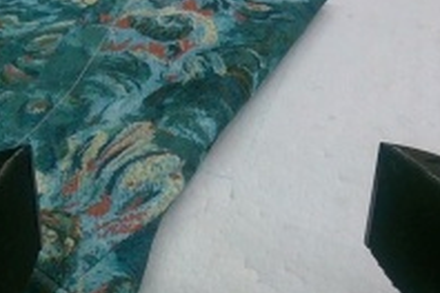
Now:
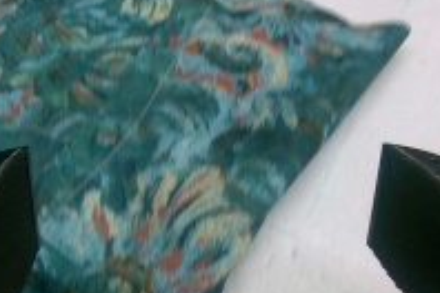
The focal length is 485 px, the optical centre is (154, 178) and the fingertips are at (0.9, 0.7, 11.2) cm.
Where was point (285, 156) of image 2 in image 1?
[214, 100]
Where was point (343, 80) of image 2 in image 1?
[270, 30]
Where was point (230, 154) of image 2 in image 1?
[160, 107]
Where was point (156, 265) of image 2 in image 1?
[84, 211]
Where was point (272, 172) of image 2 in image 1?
[201, 115]
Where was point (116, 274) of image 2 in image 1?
[41, 224]
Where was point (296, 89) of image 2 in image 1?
[225, 45]
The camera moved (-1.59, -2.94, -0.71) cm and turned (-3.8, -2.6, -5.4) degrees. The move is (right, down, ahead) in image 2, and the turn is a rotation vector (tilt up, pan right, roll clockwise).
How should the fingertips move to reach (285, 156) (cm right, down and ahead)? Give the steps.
Same point in image 1: (214, 100)
Lens distortion: small
Corrected for the turn = (214, 100) rotated by (3.8, 2.6, 5.4) degrees = (246, 73)
Disparity in y = 73 − 156 = -83 px
Pixels from centre = 73 − 178 = -105 px
Depth = (focal length × move down − pixels from centre × move ahead) ÷ disparity = (485 × (-2.94) − (-105) × (-0.71)) ÷ (-83) = (-1425.9 − 74.55) ÷ (-83) = -1500.45 ÷ (-83) = 18.1 cm
Right of the camera = (x − centre x) × depth ÷ focal length = (285 − 154) × 18.1 ÷ 485 = 4.9 cm
Down from the camera = (y − centre y) × depth ÷ focal length = (156 − 178) × 18.1 ÷ 485 = -0.8 cm
From the fingertips = (right, down, depth) − fingertips = (4.9, -0.8, 18.1) − (0.9, 0.7, 11.2) = (4.0, -1.5, 6.9) cm
Between the fingers? no
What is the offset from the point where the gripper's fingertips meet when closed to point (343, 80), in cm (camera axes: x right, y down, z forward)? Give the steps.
Same point in image 1: (270, 30)
Lens distortion: small
Corrected for the turn = (270, 30) rotated by (3.8, 2.6, 5.4) degrees = (312, 5)
Disparity in y = 5 − 80 = -75 px
Pixels from centre = 5 − 178 = -173 px
Depth = (focal length × move down − pixels from centre × move ahead) ÷ disparity = (485 × (-2.94) − (-173) × (-0.71)) ÷ (-75) = (-1425.9 − 122.83) ÷ (-75) = -1548.73 ÷ (-75) = 20.6 cm
Right of the camera = (x − centre x) × depth ÷ focal length = (343 − 154) × 20.6 ÷ 485 = 8.0 cm
Down from the camera = (y − centre y) × depth ÷ focal length = (80 − 178) × 20.6 ÷ 485 = -4.2 cm
From the fingertips = (right, down, depth) − fingertips = (8.0, -4.2, 20.6) − (0.9, 0.7, 11.2) = (7.1, -4.9, 9.4) cm
Between the fingers? no
